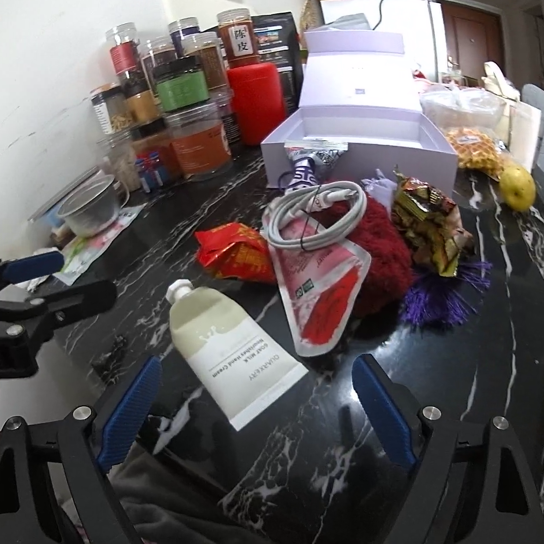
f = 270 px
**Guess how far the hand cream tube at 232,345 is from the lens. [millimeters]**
156 mm

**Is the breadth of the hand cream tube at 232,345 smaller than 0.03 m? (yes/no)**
no

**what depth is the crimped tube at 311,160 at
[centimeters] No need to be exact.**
22 cm

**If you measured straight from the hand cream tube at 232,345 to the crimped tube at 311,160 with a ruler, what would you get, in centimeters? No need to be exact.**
17 cm

